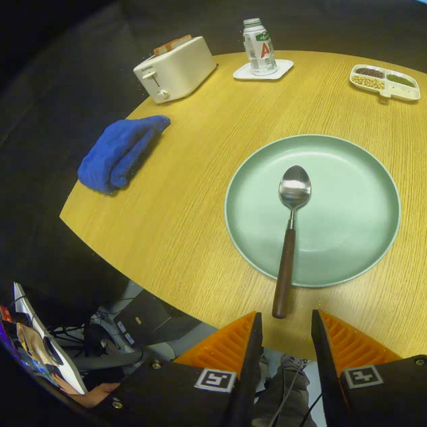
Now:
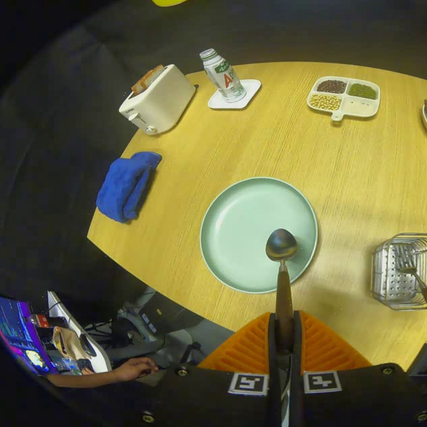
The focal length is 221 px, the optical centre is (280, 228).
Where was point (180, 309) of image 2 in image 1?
[167, 318]
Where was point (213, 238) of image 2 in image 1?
[245, 204]
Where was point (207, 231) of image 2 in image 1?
[237, 195]
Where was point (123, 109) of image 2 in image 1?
[139, 68]
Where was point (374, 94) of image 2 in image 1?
[412, 84]
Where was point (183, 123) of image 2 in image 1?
[201, 92]
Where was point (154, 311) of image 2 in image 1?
[132, 320]
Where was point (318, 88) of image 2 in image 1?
[357, 71]
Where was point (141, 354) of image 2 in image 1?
[116, 368]
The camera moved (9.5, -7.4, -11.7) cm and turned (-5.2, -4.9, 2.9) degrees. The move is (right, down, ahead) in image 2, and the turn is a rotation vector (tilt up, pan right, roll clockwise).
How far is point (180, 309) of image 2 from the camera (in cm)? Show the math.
In image 1: (167, 318)
Lens distortion: too large to triangulate
Estimated depth ≈ 80.0 cm
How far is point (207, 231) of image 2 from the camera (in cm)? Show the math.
In image 1: (237, 195)
Lens distortion: too large to triangulate
Estimated depth ≈ 38.0 cm
